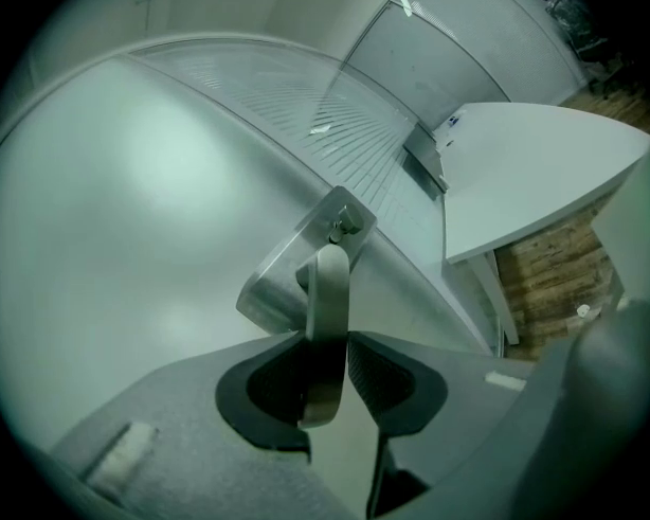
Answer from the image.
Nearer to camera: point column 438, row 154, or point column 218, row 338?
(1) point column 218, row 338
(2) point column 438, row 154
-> 1
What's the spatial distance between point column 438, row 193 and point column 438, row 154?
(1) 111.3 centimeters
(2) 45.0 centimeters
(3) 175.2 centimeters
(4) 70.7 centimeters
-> 2
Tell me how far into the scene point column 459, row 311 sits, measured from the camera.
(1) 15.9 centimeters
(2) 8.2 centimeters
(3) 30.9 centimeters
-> 3
